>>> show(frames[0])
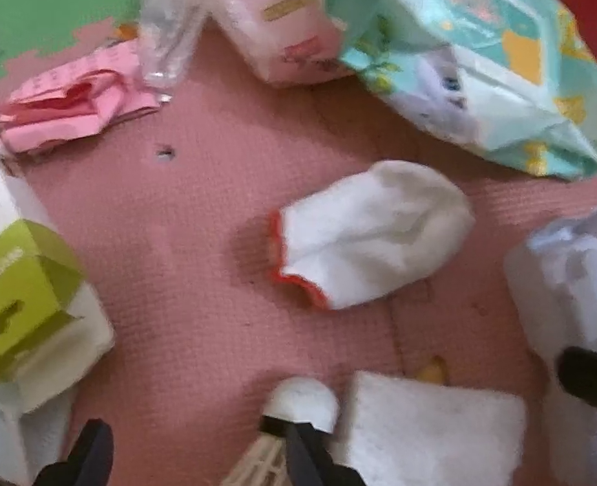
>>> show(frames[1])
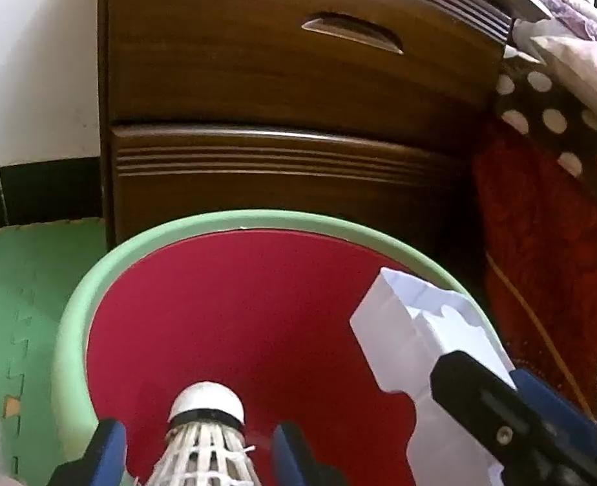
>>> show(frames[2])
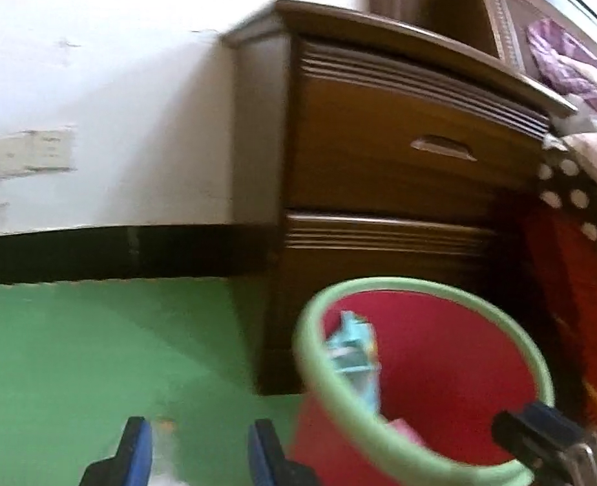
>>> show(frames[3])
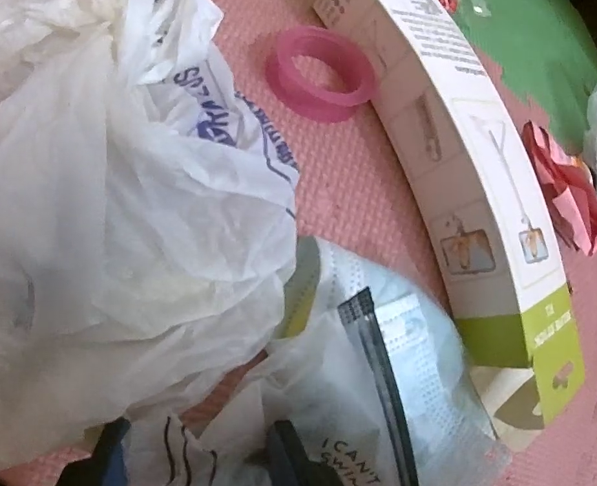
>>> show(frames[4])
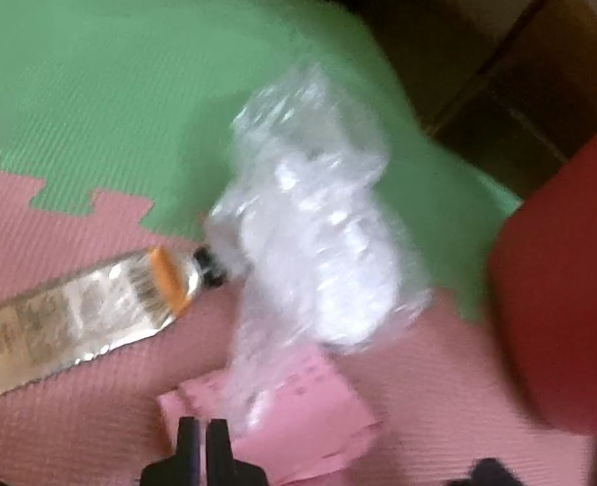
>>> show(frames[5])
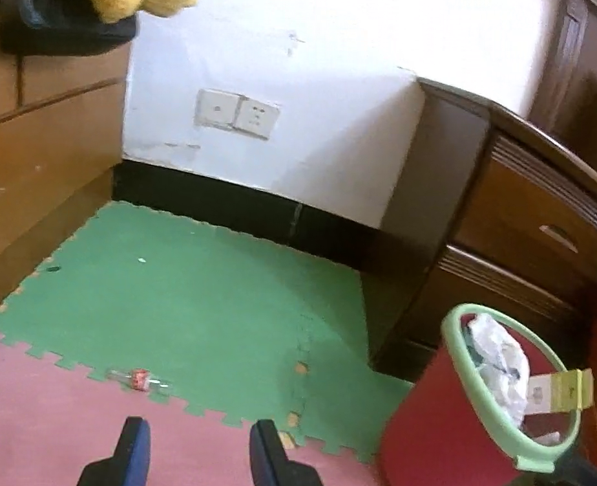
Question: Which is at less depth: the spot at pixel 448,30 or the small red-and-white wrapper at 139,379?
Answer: It's the small red-and-white wrapper at 139,379.

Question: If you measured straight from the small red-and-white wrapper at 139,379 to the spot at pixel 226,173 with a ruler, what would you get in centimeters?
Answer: Straight line: 57.9 centimeters.

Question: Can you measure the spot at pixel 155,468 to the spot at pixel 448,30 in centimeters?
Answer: approx 100.0 centimeters

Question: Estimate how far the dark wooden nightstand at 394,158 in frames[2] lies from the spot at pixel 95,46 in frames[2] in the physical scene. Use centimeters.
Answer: 55.4 centimeters

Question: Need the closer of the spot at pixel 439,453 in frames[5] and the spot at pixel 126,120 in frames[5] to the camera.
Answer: The spot at pixel 439,453 in frames[5] sits closer.

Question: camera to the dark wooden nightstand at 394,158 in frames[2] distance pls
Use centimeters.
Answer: Approximately 44.7 centimeters.

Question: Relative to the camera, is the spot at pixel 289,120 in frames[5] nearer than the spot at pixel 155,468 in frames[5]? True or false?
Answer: false

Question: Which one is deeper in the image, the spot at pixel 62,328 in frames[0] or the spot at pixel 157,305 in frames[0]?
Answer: My answer is the spot at pixel 157,305 in frames[0].

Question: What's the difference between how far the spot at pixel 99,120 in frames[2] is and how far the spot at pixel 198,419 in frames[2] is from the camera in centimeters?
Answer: Roughly 16.0 centimeters.

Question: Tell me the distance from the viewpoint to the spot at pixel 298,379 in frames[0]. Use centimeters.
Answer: I'd estimate 13.7 centimeters.

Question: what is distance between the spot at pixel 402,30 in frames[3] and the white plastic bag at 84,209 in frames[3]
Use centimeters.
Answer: I'd say 14.0 centimeters.

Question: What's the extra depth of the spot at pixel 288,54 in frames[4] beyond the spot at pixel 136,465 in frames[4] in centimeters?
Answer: Approximately 25.2 centimeters.

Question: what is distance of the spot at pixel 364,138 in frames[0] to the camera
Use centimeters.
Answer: Roughly 19.0 centimeters from the viewpoint.

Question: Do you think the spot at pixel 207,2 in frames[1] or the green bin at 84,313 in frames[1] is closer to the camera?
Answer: The green bin at 84,313 in frames[1] is in front.

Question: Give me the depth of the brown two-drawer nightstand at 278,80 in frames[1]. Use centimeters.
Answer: I'd say 30.4 centimeters.

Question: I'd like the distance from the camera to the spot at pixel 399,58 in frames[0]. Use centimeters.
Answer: Its depth is about 14.7 centimeters.

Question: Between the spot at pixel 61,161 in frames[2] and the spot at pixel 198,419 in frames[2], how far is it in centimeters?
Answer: 55.3 centimeters or so.

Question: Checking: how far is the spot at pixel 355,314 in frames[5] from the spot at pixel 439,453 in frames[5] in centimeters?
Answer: Close to 44.7 centimeters.

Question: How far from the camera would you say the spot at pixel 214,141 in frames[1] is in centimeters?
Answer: The depth is 31.3 centimeters.

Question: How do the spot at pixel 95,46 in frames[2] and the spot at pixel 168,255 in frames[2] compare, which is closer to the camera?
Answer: The spot at pixel 95,46 in frames[2] is the nearer one.

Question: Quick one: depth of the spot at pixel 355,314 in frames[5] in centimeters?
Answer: It's roughly 86.1 centimeters from the lens.

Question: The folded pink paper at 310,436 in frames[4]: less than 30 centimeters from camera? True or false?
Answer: true

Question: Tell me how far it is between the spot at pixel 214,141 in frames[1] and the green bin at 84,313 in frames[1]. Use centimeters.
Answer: Roughly 19.7 centimeters in a straight line.

